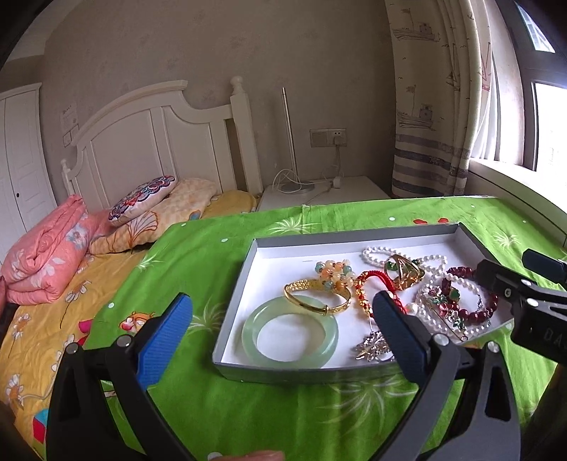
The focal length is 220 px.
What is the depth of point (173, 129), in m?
0.897
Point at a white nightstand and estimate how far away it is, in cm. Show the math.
Position in the image: (359, 188)
Edge pixels: (260, 198), (378, 187)
Span in the image = √((378 - 260)² + (198 - 187)²) = 119 px
Real span ≈ 50.6 cm
Depth = focal length × real span / span in the image = 220 × 50.6 / 119 = 93.5 cm
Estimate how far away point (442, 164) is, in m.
0.595
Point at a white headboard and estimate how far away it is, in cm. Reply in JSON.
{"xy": [148, 133], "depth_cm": 89.8}
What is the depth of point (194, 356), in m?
0.162
